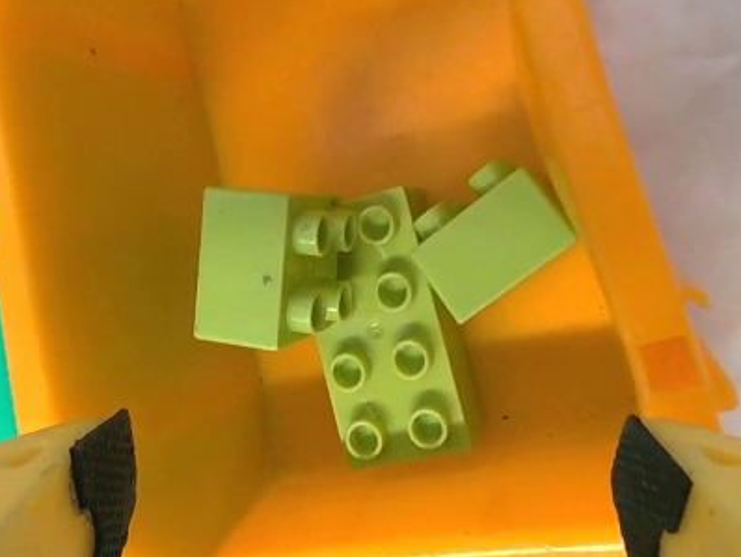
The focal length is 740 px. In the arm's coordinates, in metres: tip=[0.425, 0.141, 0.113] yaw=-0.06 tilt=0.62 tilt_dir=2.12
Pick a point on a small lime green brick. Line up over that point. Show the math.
Small lime green brick: pixel (485, 246)
Spot straight below the gripper: (517, 336)
Error right in the image ≈ 0.000 m
Error up in the image ≈ 0.023 m
Image right, in the arm's axes = (cos(yaw), sin(yaw)) = (cos(-0.06), sin(-0.06)) = (0.998, -0.060)
Image up, in the arm's axes = (-sin(yaw), cos(yaw)) = (0.060, 0.998)
Move = error right × image right + error up × image up = 0.000 × (0.998, -0.060) + 0.023 × (0.060, 0.998) = (0.001, 0.023) m
Target = tip + move = (0.425, 0.141) + (0.001, 0.023) = (0.426, 0.164) m
Length of the move = √(0.001² + 0.023²) = 0.023 m
Lined up already (within 0.02 m)? 0.023 ≥ 0.02, so no
